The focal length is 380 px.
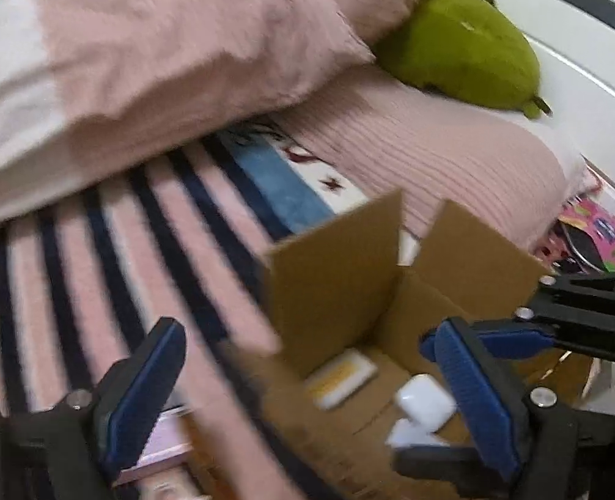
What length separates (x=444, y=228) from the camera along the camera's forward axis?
0.268 m

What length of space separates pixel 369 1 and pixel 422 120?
0.209m

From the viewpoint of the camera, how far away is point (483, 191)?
1.416 feet

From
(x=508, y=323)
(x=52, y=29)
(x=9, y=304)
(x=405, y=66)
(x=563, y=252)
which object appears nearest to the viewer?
(x=508, y=323)

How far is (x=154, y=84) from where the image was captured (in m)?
0.396

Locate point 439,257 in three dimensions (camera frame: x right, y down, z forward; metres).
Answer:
(0.101, 0.007, 0.277)

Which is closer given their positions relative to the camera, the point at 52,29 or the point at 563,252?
the point at 52,29

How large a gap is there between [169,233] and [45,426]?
0.375 metres

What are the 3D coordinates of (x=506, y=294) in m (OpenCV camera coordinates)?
(0.146, 0.035, 0.248)

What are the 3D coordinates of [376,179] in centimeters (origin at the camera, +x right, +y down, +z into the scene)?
(9.5, -9.5, 49.9)

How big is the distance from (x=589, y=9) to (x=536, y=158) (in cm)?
36.5

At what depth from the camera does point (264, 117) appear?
24.41 inches

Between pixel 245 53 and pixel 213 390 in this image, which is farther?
pixel 245 53

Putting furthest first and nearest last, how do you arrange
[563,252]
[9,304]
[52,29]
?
[563,252]
[52,29]
[9,304]

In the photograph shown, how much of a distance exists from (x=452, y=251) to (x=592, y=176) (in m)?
0.545

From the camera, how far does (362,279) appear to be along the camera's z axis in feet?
0.874

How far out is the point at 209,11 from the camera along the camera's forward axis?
16.62 inches

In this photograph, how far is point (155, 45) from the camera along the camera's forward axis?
15.71 inches

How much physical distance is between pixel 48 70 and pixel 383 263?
1.427 feet

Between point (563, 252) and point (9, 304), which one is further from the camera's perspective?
point (563, 252)

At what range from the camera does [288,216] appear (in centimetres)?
47.4

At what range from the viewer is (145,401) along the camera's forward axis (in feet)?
0.286

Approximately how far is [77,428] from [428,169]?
0.473 m
